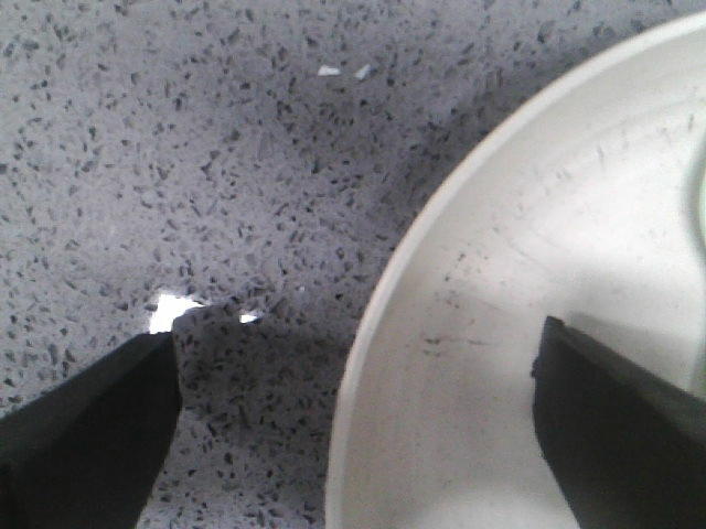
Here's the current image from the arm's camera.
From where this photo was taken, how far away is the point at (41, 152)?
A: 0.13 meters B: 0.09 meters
A
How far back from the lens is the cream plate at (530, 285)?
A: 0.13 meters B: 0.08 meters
A
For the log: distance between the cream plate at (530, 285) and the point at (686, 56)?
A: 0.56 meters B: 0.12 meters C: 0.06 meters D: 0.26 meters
C
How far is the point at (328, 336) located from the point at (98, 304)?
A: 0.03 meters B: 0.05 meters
B
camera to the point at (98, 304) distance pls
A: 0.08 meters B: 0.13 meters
B
